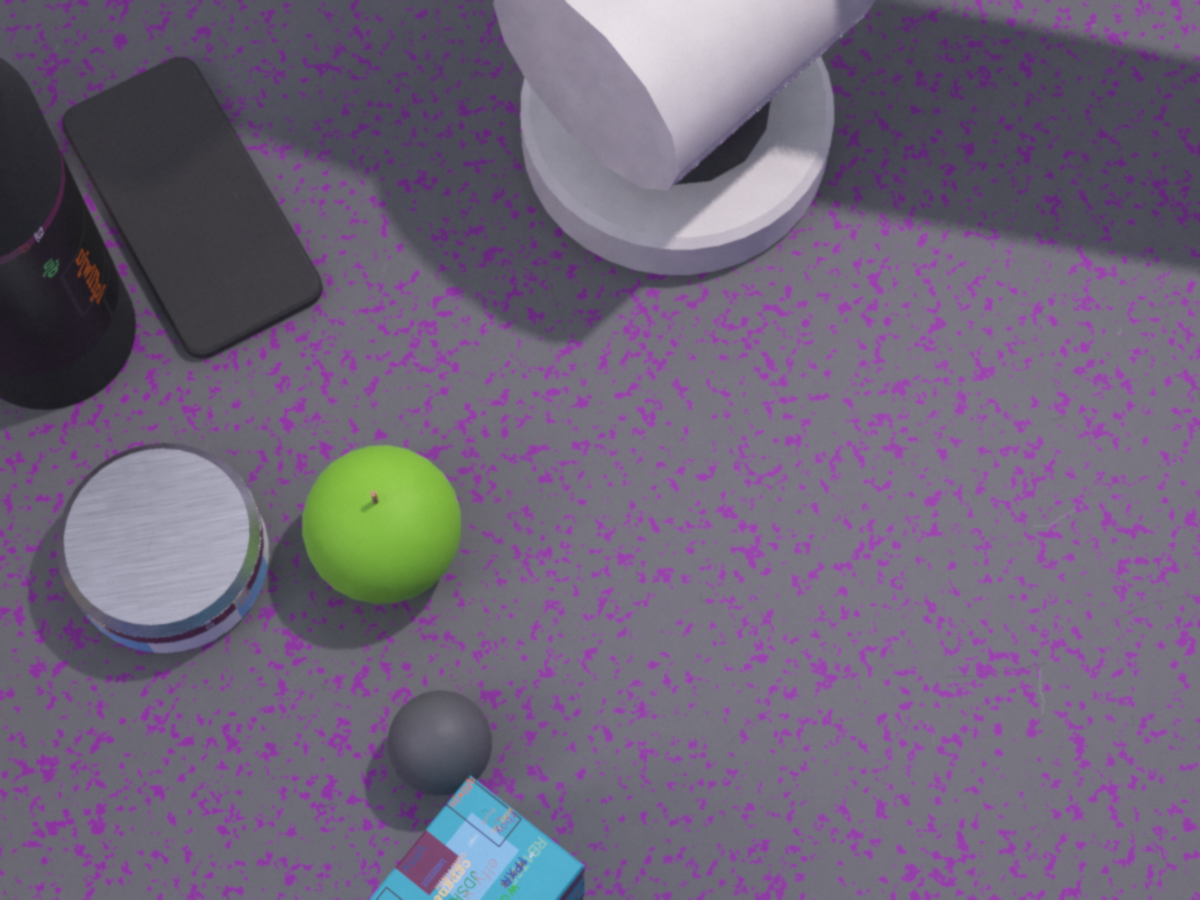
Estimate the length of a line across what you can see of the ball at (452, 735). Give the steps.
Actual size ≈ 4.2 cm
Opposite edges: (393, 765), (486, 719)
Size in the image = √((486 − 393)² + (765 − 719)²) = 104 px
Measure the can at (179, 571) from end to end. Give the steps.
Actual size ≈ 8.8 cm
Opposite edges: (106, 461), (221, 634)
Size in the image = √((221 − 106)² + (634 − 461)²) = 208 px
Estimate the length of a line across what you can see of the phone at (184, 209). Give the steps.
Actual size ≈ 6.8 cm
Opposite edges: (126, 242), (257, 169)
Size in the image = √((257 − 126)² + (242 − 169)²) = 150 px
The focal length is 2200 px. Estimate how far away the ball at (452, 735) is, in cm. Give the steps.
Distance from the camera = focal length × actual size ÷ size in the image = 2200 × 4.2 ÷ 104 = 88.8 cm
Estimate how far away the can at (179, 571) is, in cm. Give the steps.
Distance from the camera = focal length × actual size ÷ size in the image = 2200 × 8.8 ÷ 208 = 93.1 cm
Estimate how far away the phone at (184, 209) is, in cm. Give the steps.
Distance from the camera = focal length × actual size ÷ size in the image = 2200 × 6.8 ÷ 150 = 99.7 cm
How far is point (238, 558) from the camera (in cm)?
91.2
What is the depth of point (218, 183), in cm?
100.1
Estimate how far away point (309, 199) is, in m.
1.01
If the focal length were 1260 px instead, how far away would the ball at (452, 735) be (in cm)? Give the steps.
Distance from the camera = focal length × actual size ÷ size in the image = 1260 × 4.2 ÷ 104 = 50.9 cm
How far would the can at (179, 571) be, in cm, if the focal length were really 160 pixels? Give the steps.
Distance from the camera = focal length × actual size ÷ size in the image = 160 × 8.8 ÷ 208 = 6.8 cm
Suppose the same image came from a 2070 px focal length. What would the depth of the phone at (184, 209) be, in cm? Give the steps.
Distance from the camera = focal length × actual size ÷ size in the image = 2070 × 6.8 ÷ 150 = 93.8 cm
